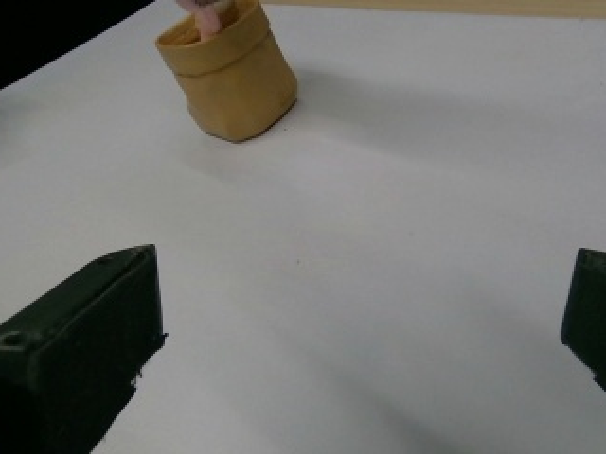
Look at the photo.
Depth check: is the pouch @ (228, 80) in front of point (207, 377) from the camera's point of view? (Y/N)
N
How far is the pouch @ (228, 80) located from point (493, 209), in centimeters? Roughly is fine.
19 centimeters
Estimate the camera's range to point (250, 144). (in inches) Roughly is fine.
12 inches
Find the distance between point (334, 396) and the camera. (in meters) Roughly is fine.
0.17 meters
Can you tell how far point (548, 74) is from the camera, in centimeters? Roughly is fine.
27 centimeters
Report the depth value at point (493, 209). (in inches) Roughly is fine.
8 inches
